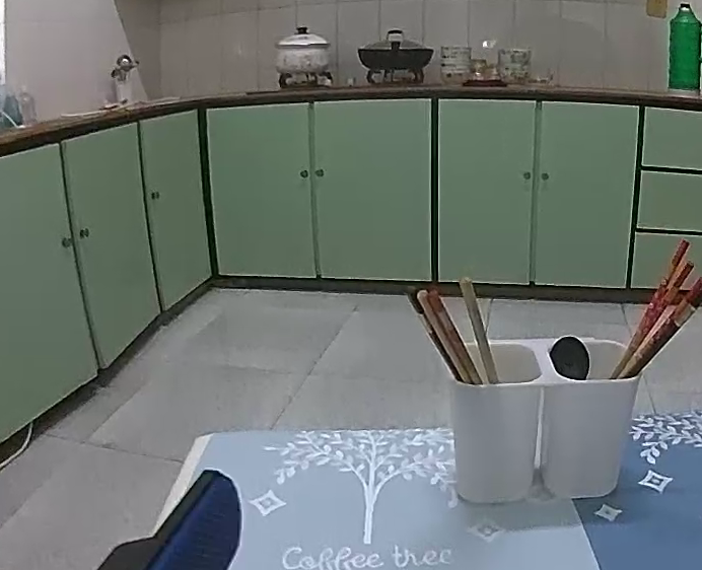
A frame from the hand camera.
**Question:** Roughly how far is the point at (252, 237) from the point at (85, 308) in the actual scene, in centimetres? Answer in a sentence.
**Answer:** The point at (252, 237) and the point at (85, 308) sit about 90.2 cm from each other.

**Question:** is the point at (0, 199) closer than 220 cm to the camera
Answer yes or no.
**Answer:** yes

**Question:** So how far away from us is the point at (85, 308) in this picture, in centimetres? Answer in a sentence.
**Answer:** The depth of the point at (85, 308) is 174.9 cm.

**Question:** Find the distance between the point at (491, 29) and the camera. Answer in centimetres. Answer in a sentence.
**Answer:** From the viewpoint of this photo, the point at (491, 29) is 248.2 cm away.

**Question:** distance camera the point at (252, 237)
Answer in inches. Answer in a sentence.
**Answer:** The range from the camera to the point at (252, 237) is 99.1 in.

